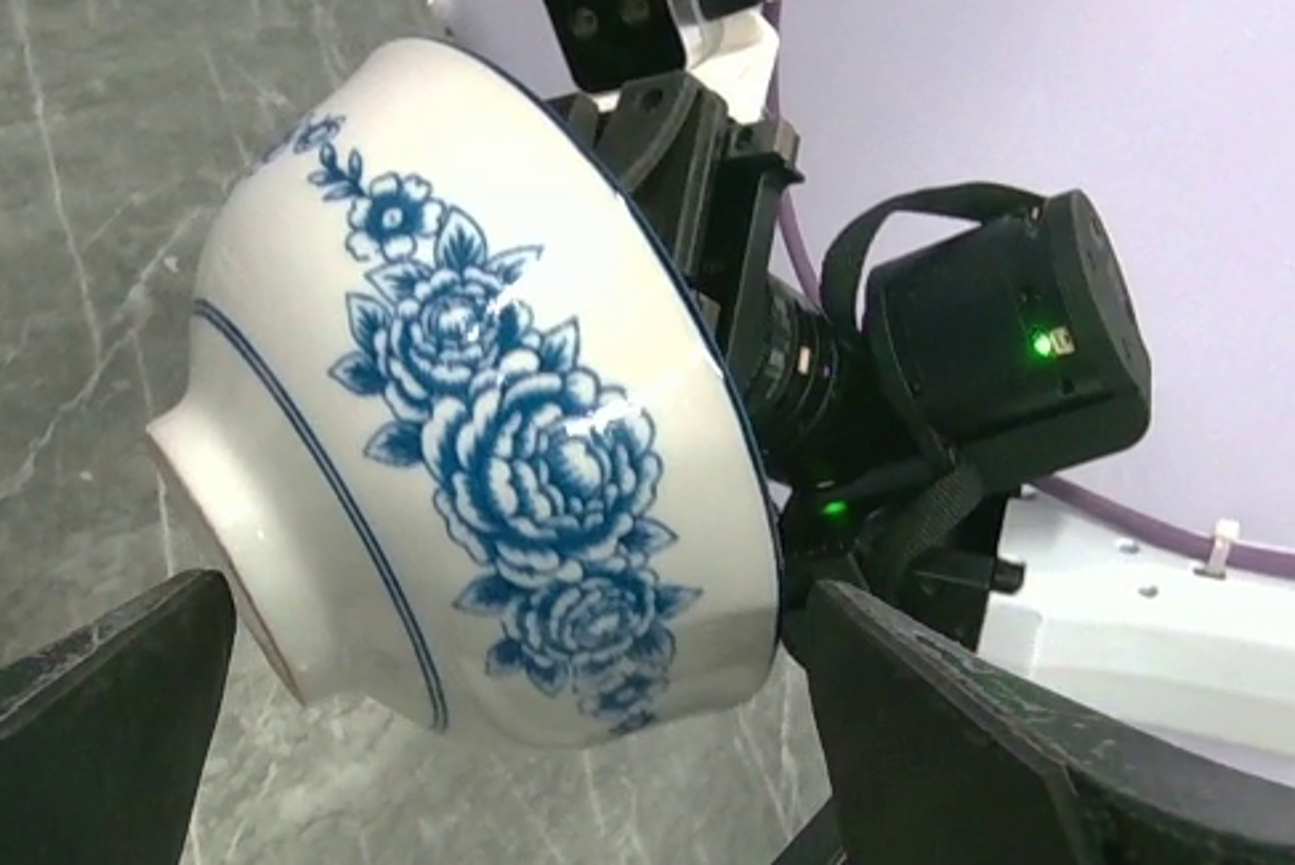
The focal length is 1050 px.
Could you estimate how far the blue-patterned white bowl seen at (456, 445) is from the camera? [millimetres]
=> Maybe 119 millimetres.
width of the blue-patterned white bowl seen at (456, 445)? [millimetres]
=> Around 65 millimetres across.
